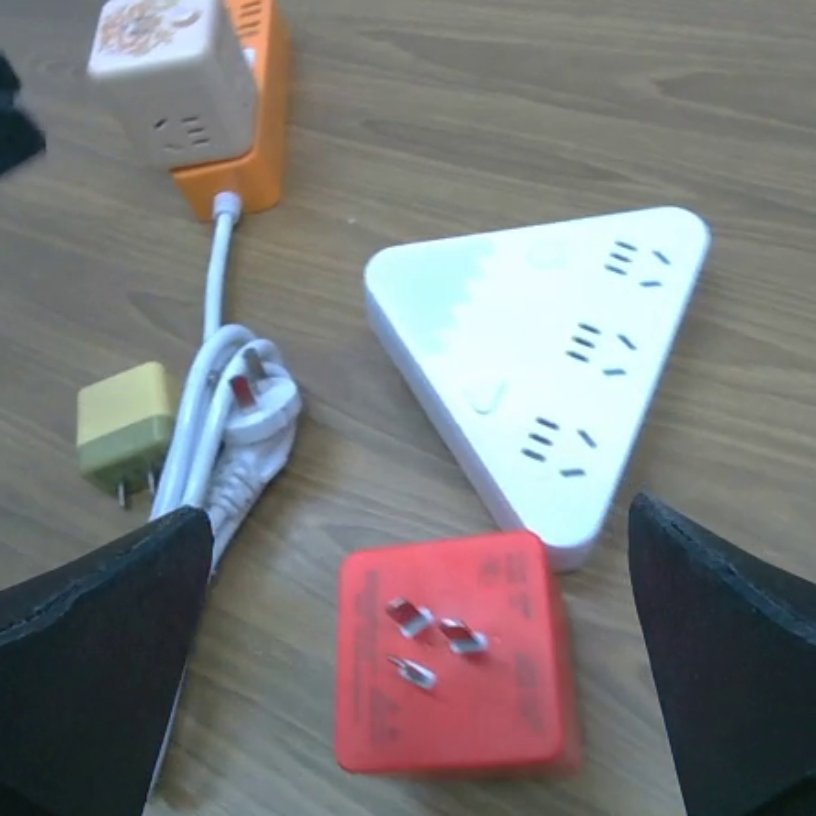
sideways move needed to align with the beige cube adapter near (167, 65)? left 11.1 centimeters
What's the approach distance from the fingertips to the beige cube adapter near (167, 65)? 23.7 centimeters
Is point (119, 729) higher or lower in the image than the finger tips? lower
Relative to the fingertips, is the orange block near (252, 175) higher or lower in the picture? higher
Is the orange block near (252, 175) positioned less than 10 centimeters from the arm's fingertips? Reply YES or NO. NO
